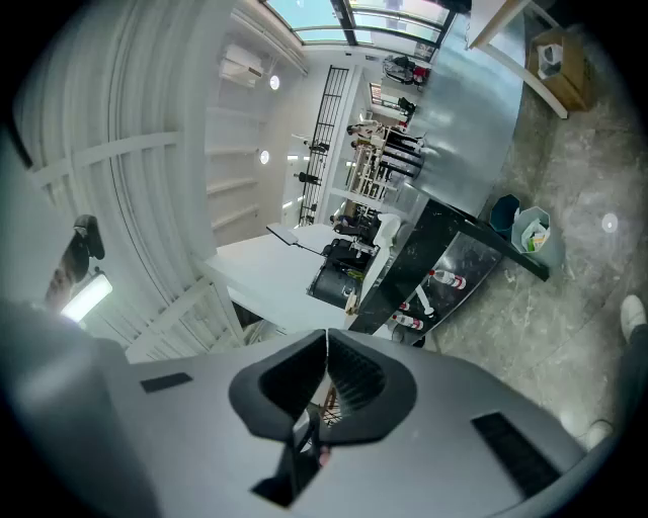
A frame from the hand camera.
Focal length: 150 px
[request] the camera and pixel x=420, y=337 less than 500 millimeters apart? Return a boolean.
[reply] false
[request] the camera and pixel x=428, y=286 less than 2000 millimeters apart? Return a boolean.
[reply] true
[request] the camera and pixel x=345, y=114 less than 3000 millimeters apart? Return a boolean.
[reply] false
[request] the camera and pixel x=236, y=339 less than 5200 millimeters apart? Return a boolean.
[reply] true
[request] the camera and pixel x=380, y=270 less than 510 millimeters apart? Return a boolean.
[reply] false
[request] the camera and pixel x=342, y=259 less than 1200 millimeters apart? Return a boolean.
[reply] false
